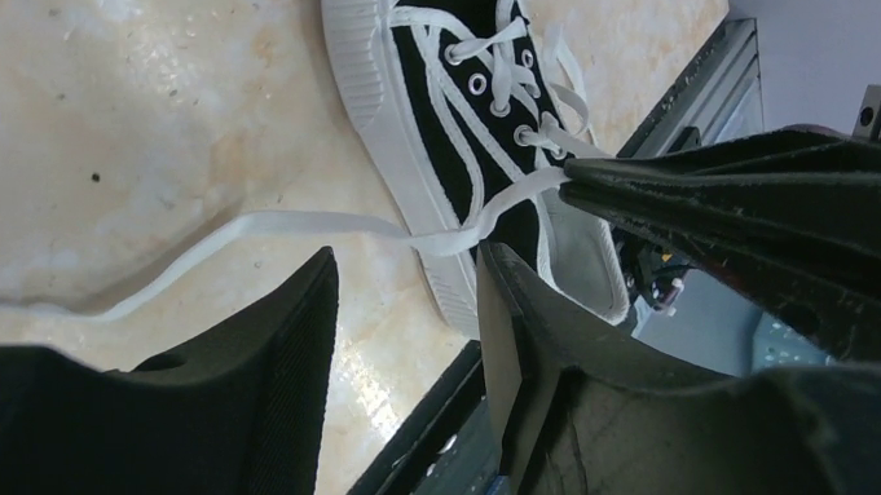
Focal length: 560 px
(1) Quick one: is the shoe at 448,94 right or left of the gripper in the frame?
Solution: right
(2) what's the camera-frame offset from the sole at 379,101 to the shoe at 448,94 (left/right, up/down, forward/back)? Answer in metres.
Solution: right: 0.029 m; up: 0.002 m; back: 0.003 m
